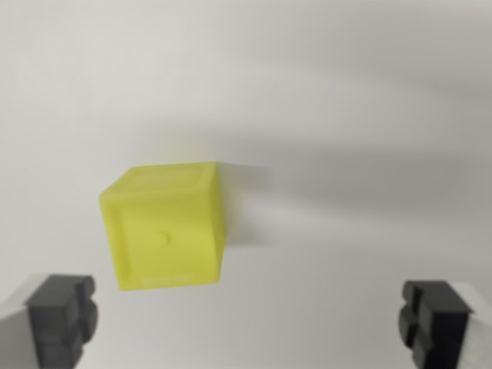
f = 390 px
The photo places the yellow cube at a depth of 201 mm.
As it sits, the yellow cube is 51 mm tall.
